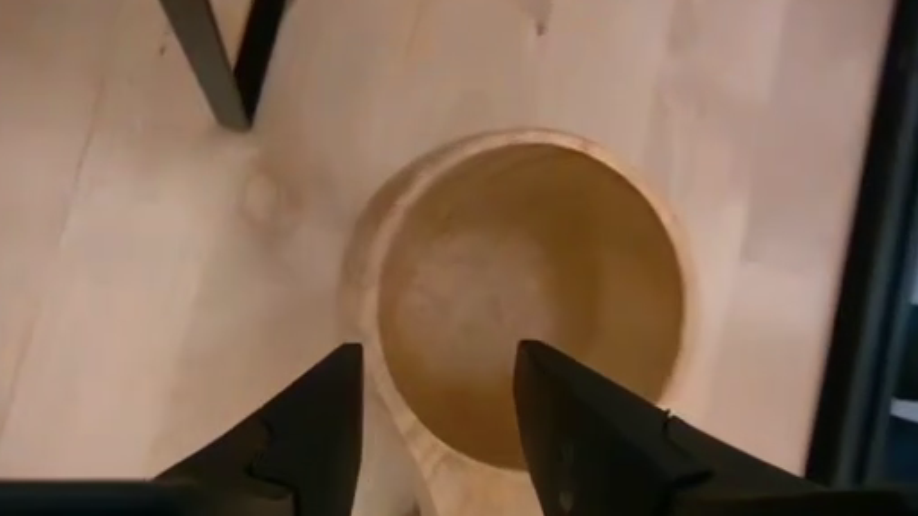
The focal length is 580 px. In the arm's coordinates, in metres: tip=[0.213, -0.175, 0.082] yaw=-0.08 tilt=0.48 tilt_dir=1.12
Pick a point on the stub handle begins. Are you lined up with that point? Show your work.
Stub handle begins: pixel (402, 430)
Where the gripper would land: (401, 367)
Offset right in the picture: about 0.000 m
Offset up in the picture: about -0.016 m
Picture right, in the arm's axes = (cos(yaw), sin(yaw)) = (cos(-0.08), sin(-0.08)) = (0.997, -0.080)
Picture up, in the arm's axes = (-sin(yaw), cos(yaw)) = (0.080, 0.997)
Move = offset right * picture right + offset up * picture up = 0.000 * (0.997, -0.080) + (-0.016) * (0.080, 0.997) = (-0.001, -0.016) m
New position = tip + move = (0.213, -0.175) + (-0.001, -0.016) = (0.212, -0.191) m
Length of the move = sqrt((-0.001)^2 + (-0.016)^2) = 0.016 m
Lined up (within 0.02 m)? 0.016 < 0.02, so yes
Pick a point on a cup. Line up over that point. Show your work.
Cup: pixel (526, 287)
Where the gripper would land: (401, 367)
Offset right in the picture: about 0.055 m
Offset up in the picture: about 0.023 m
Picture right, in the arm's axes = (cos(yaw), sin(yaw)) = (cos(-0.08), sin(-0.08)) = (0.997, -0.080)
Picture up, in the arm's axes = (-sin(yaw), cos(yaw)) = (0.080, 0.997)
Move = offset right * picture right + offset up * picture up = 0.055 * (0.997, -0.080) + 0.023 * (0.080, 0.997) = (0.057, 0.019) m
New position = tip + move = (0.213, -0.175) + (0.057, 0.019) = (0.270, -0.156) m
Length of the move = sqrt(0.057^2 + 0.019^2) = 0.060 m
Lined up already (within 0.02 m)? 0.060 >= 0.02, so no
